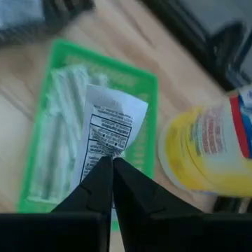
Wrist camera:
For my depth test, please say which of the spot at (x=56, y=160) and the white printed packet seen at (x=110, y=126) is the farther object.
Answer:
The spot at (x=56, y=160).
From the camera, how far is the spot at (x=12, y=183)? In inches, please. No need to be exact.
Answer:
Roughly 8 inches.
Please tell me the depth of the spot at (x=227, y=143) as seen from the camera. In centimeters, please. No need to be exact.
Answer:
Roughly 22 centimeters.
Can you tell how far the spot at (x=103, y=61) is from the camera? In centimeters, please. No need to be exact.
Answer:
Roughly 25 centimeters.
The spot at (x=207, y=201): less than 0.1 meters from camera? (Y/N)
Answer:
N.
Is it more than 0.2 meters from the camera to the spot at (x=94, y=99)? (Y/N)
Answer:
N.
